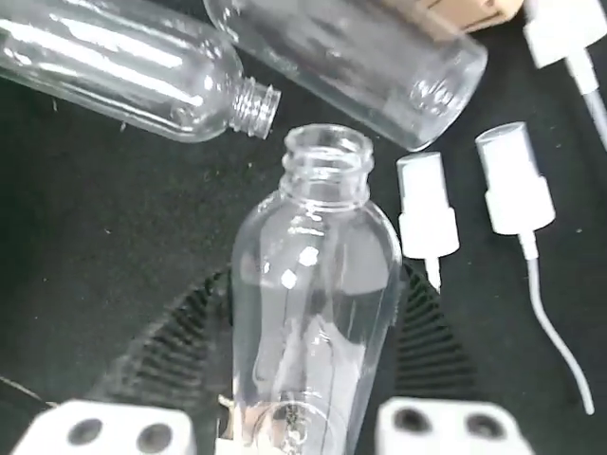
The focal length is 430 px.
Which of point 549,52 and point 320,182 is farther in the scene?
point 549,52

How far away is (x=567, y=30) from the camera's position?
15.5cm

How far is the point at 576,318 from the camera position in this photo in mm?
204

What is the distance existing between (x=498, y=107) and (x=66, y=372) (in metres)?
0.23

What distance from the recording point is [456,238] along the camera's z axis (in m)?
0.18

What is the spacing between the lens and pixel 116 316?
203mm

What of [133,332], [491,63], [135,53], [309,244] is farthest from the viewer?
[133,332]

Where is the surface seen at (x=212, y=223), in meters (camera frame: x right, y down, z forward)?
(-0.038, 0.000, 0.191)

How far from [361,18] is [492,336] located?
0.508 feet

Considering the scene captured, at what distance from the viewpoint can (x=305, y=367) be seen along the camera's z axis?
0.375ft

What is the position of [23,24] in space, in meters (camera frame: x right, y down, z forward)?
(-0.090, -0.065, 0.141)

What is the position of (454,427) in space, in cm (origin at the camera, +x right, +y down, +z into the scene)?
(2.7, 3.5, 7.5)

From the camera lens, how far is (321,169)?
11.1cm

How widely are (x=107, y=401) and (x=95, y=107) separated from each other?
11.1 centimetres

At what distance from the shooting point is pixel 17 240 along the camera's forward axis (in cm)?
19.3

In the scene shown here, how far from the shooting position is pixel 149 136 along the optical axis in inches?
7.17

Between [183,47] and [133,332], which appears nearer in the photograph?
[183,47]

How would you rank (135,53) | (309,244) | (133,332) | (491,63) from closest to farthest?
(309,244)
(135,53)
(491,63)
(133,332)

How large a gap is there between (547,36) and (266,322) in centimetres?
14.4

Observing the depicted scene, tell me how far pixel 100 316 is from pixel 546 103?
0.713 ft

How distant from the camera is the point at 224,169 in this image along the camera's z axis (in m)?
0.18

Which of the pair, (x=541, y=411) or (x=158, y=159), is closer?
(x=158, y=159)
